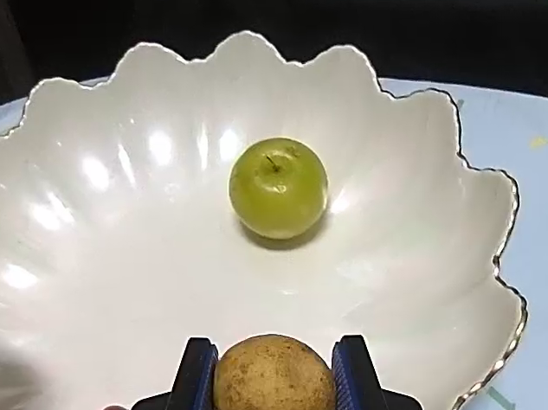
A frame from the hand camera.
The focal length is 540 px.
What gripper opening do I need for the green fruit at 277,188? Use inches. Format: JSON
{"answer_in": 2}
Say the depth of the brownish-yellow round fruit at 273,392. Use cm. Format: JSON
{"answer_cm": 10}
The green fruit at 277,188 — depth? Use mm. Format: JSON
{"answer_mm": 242}
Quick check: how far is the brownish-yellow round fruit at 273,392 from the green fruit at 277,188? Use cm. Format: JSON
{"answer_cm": 15}
